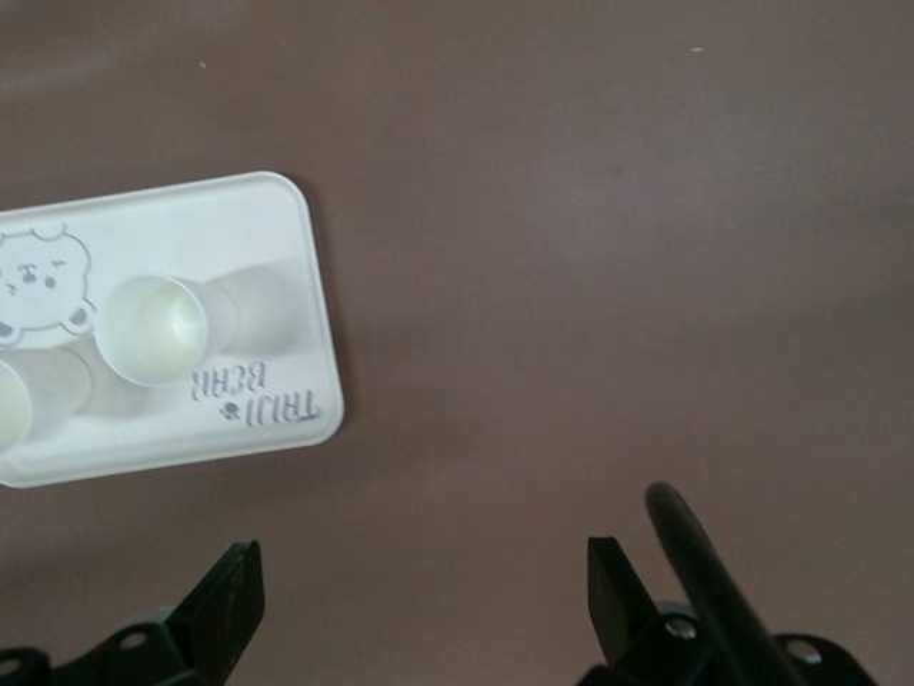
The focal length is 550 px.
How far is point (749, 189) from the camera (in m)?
0.44
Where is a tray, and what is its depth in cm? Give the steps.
Position in the image: (273, 230)
Edges: (134, 192), (175, 464)
Size in pixels = sqrt((175 - 134)^2 + (464 - 192)^2) = 275 px
Physical size: about 22.5 cm
Depth = focal length * physical size / size in pixels = 550 * 22.5 / 275 = 45.0 cm
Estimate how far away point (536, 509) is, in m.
0.48
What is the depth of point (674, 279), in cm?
45.0
